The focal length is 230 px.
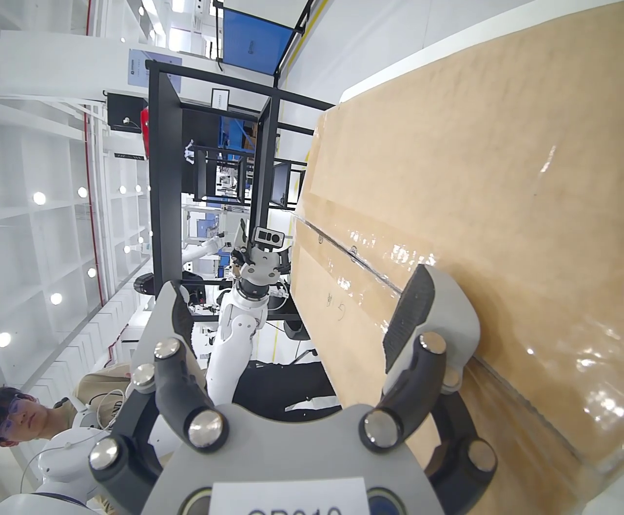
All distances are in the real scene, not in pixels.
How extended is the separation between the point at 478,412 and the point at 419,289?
0.190 feet

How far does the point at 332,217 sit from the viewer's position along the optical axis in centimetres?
20.1

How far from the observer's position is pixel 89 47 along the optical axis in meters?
2.05

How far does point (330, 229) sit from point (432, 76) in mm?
123

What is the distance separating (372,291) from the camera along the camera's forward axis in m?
0.15

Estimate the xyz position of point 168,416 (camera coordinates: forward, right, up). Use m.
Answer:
(0.060, -0.037, -0.043)

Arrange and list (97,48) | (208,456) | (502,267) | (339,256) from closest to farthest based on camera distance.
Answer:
(208,456), (502,267), (339,256), (97,48)

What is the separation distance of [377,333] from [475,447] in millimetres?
84

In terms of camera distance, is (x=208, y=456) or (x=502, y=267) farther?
(x=502, y=267)

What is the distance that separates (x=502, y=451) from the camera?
89mm

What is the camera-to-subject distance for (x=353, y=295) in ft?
0.56

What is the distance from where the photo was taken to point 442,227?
10.5cm

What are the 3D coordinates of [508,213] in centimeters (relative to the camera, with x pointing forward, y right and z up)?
(9.1, 7.9, 1.6)

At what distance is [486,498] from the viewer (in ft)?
0.27

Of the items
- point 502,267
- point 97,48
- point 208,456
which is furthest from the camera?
point 97,48

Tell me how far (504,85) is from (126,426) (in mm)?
180

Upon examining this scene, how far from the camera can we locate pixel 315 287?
231 millimetres

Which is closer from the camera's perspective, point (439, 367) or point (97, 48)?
point (439, 367)

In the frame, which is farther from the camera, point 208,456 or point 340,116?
point 340,116

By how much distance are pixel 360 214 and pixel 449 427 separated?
0.12 metres

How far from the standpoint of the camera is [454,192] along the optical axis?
0.10 meters

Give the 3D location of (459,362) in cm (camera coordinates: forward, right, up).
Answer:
(7.3, 4.7, -3.4)

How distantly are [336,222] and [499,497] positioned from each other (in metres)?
0.17
